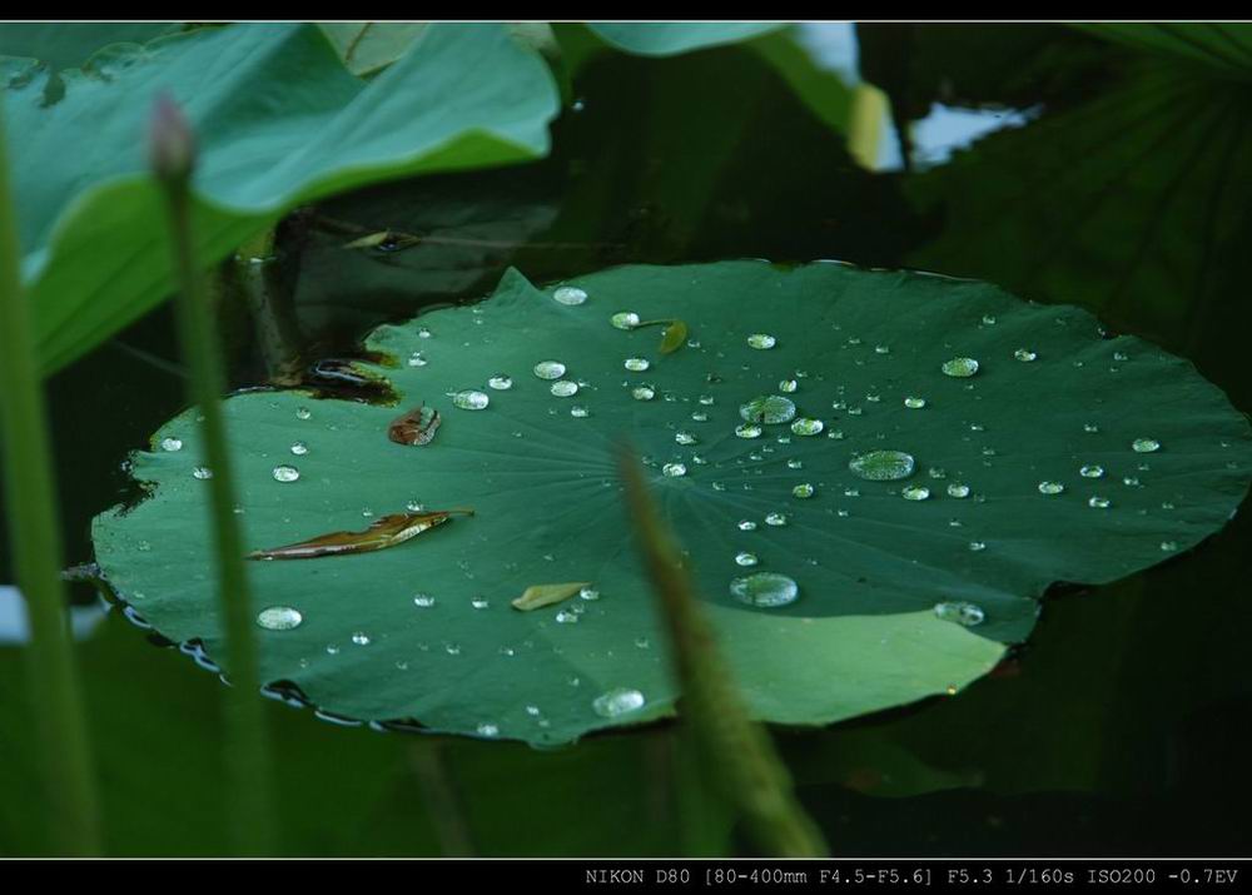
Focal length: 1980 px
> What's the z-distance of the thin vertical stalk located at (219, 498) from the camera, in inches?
25.6 in
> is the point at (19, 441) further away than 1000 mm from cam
no
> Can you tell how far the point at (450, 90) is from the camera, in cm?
96.6 cm
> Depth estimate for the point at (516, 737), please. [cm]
97.0 cm
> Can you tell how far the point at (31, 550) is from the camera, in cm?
64.2 cm
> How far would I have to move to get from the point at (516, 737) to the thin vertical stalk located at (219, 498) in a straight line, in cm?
35.3 cm
